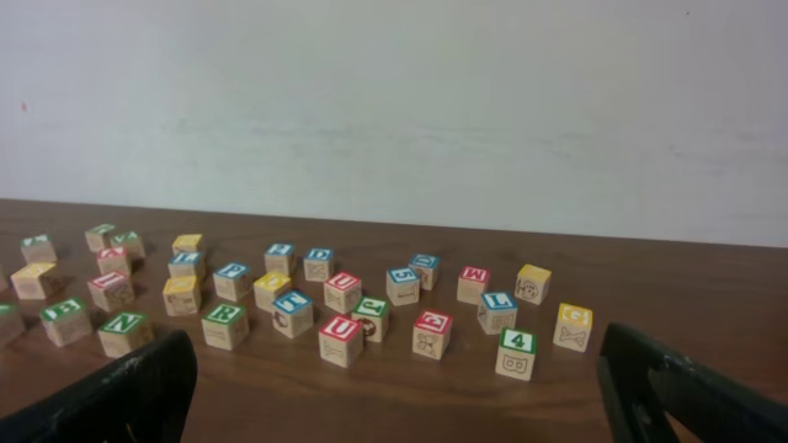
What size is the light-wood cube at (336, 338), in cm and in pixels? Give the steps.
Real size ≈ 4.5 cm
Opposite edges: (319, 332), (363, 349)
Size in the image = sqrt((363 - 319)^2 + (349 - 332)^2) = 47 px
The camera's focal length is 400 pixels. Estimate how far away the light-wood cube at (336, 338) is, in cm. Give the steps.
Depth = focal length * real size / size in the image = 400 * 4.5 / 47 = 38.3 cm
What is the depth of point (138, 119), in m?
0.64
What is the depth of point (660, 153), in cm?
55.8
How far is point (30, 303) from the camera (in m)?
0.44
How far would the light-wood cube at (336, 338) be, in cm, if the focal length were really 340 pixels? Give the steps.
Depth = focal length * real size / size in the image = 340 * 4.5 / 47 = 32.6 cm
